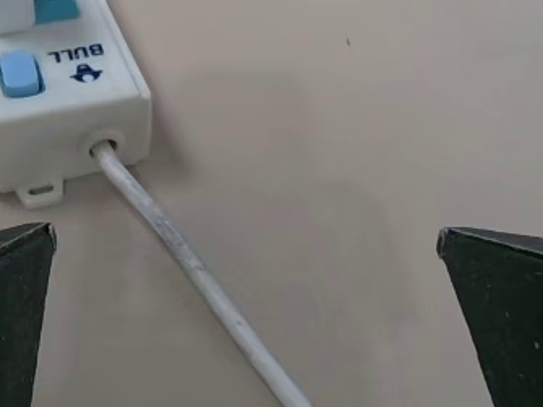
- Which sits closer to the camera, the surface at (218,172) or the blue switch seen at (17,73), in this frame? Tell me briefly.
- Looks like the blue switch seen at (17,73).
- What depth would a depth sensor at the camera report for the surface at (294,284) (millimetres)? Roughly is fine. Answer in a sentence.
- It's roughly 193 millimetres from the lens.
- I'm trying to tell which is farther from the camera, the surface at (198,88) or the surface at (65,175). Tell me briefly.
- the surface at (198,88)
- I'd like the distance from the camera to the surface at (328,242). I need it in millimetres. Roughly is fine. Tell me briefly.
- 207 millimetres or so.
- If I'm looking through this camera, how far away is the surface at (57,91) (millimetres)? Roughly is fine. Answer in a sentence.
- That's 182 millimetres.
